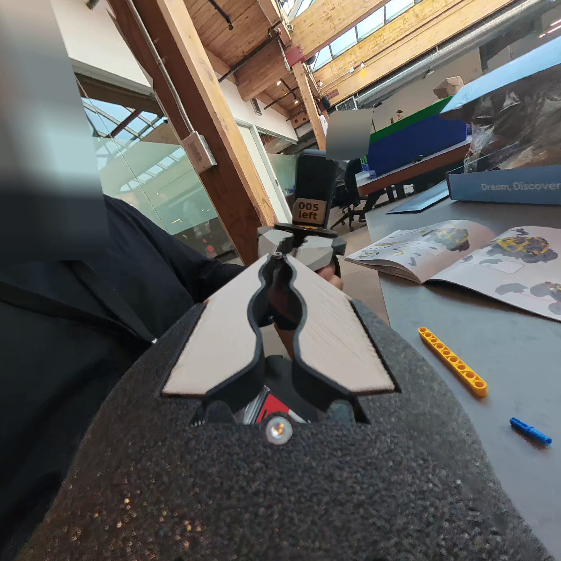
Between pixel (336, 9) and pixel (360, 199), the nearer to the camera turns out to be pixel (360, 199).
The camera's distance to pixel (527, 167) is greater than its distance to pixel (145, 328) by 6 cm.
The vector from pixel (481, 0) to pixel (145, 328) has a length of 837 cm.
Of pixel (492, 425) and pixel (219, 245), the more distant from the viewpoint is pixel (219, 245).
